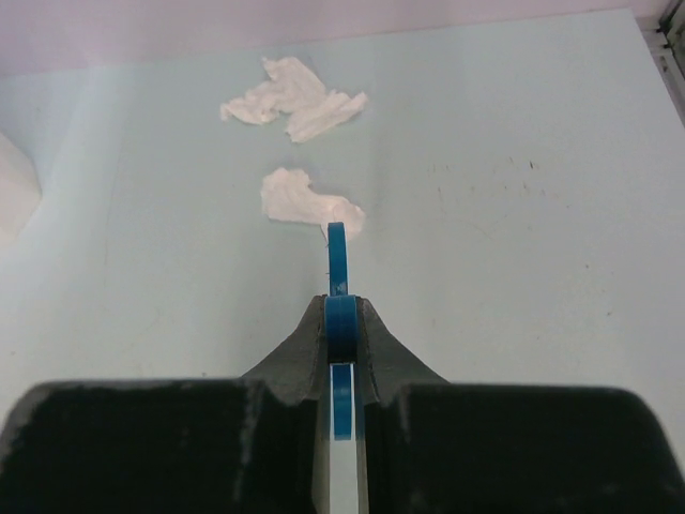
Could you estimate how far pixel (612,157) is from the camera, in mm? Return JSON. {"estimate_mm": 454}
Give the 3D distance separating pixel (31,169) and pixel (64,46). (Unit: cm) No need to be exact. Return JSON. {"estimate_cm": 19}
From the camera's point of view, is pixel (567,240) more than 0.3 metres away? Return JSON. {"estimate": true}
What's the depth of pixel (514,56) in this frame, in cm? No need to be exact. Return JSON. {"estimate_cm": 53}
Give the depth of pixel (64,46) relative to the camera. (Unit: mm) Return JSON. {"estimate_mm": 579}
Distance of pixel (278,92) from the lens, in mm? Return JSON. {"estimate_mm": 544}
